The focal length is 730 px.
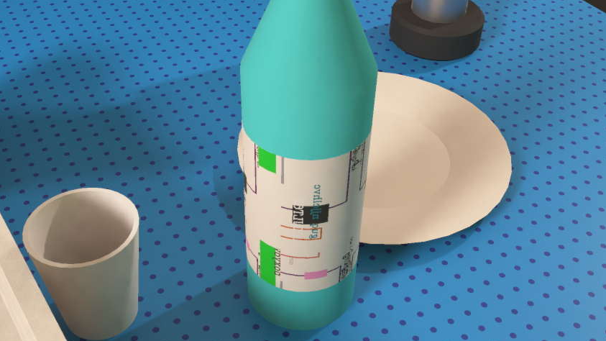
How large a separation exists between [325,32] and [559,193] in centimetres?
33.0

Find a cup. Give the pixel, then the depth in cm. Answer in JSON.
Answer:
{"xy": [84, 237], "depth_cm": 49.0}

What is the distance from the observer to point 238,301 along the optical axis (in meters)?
0.51

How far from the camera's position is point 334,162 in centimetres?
40.1

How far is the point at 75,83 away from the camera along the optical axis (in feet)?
2.33

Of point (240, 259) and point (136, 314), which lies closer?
point (136, 314)

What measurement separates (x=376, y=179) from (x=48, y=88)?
1.089 feet

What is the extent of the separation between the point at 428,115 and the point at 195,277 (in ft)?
0.90

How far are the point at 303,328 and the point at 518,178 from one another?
245 mm

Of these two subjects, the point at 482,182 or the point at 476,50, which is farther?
the point at 476,50

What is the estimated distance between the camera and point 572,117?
68.9 cm

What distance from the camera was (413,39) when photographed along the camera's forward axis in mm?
748

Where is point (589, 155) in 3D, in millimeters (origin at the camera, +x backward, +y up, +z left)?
(-645, 13, -255)

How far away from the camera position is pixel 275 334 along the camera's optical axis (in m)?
0.49

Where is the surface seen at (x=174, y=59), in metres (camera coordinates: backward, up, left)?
(-0.747, 0.114, 0.132)

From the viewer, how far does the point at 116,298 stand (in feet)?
1.51

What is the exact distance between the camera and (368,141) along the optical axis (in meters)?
0.42

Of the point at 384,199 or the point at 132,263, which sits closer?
the point at 132,263
